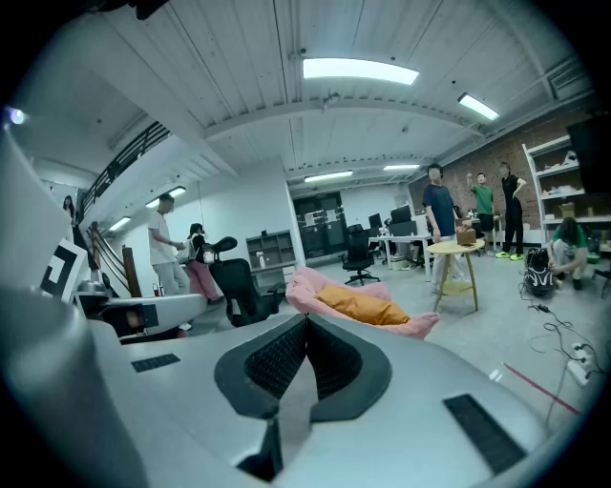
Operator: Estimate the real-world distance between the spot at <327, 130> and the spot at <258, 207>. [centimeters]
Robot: 192.8 cm
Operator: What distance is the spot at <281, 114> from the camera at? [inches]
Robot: 56.3 in
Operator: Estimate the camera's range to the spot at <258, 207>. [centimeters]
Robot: 272.8 cm
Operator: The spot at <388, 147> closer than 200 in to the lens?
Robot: Yes
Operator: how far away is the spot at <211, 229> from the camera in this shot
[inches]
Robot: 106.5 in
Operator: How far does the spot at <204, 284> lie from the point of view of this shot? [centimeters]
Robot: 209.9 cm
